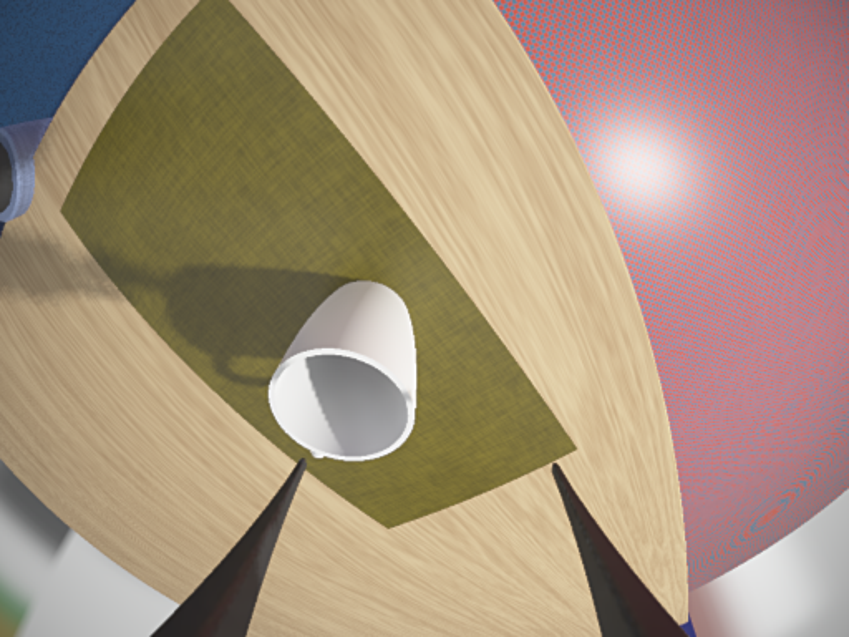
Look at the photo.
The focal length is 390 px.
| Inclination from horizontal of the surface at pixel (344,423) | 89° |
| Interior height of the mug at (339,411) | 8.8 cm |
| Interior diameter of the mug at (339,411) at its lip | 6.7 cm |
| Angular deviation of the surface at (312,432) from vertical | 0° |
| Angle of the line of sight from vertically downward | 28° |
